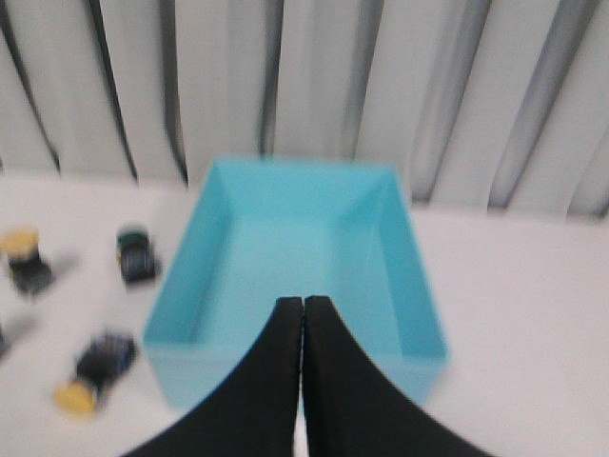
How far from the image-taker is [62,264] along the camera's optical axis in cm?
56.8

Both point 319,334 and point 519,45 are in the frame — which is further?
point 519,45

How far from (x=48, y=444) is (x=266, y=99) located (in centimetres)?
46.5

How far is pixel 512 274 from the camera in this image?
607 mm

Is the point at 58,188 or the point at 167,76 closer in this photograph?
the point at 167,76

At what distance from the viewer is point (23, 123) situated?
2.186 ft

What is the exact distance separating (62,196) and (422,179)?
0.522m

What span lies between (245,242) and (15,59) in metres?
0.387

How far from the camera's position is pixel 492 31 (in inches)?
20.93

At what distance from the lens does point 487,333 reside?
20.62 inches

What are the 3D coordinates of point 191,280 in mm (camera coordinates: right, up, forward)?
(-115, -66, 494)

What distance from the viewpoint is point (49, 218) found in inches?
24.96

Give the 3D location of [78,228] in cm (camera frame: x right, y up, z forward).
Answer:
(-29.5, -1.4, 62.4)

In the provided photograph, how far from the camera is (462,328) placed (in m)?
0.527

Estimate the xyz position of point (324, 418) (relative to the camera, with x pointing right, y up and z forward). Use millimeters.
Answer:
(3, -29, 69)

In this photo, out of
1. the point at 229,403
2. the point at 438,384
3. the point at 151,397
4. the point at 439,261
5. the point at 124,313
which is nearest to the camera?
the point at 229,403

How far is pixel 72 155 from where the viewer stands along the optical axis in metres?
0.700

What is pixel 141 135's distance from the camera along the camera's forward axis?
0.677 meters

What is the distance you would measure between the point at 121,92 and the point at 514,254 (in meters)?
0.572

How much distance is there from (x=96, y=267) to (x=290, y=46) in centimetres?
35.5

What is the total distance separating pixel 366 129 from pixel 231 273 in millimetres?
260

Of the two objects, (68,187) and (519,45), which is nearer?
(519,45)

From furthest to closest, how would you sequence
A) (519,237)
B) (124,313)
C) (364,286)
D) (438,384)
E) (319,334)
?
(519,237) → (364,286) → (124,313) → (438,384) → (319,334)
